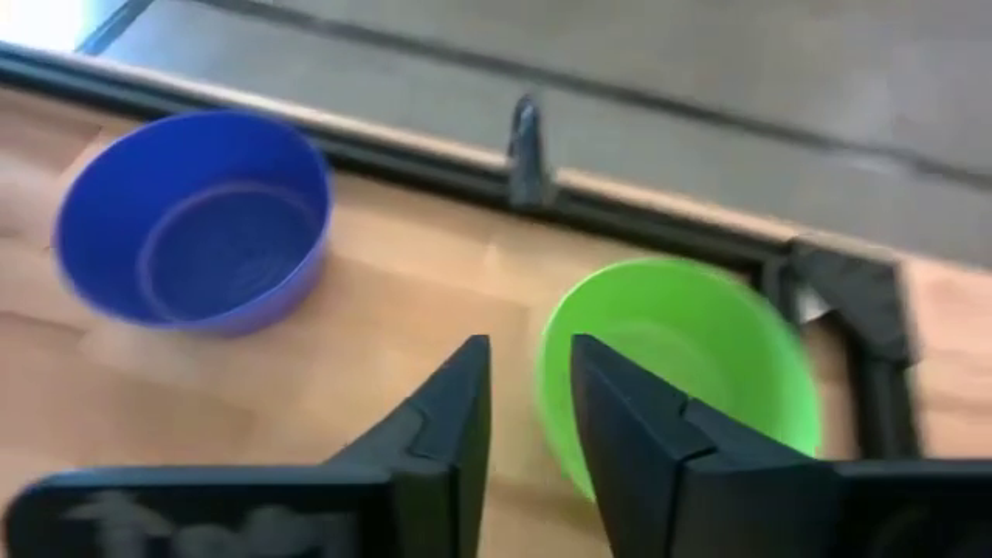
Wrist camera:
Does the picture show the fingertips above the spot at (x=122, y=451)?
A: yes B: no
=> A
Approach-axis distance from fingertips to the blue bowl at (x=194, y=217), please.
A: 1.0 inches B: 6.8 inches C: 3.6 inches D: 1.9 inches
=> B
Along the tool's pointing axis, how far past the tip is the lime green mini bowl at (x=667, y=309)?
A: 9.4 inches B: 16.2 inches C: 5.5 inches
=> C
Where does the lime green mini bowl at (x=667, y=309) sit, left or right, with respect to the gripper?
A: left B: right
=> B
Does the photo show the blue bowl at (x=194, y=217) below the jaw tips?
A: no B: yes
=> A
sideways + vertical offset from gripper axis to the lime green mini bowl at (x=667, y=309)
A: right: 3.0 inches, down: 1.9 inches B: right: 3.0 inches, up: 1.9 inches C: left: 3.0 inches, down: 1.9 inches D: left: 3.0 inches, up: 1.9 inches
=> A
